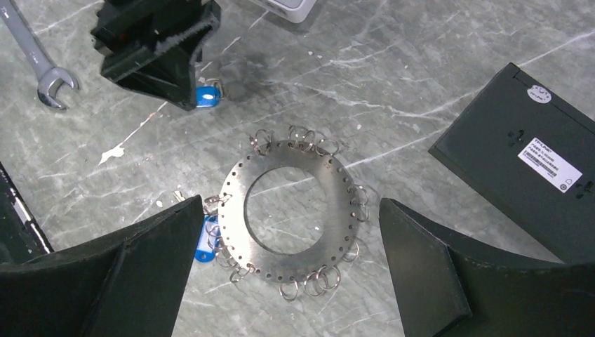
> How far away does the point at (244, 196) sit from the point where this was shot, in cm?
Approximately 31.2 cm
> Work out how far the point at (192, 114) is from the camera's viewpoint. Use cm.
Approximately 33.2 cm
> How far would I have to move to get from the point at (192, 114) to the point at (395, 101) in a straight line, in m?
Approximately 0.214 m
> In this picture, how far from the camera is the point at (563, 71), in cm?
Approximately 27.8 cm
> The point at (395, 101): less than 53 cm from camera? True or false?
True
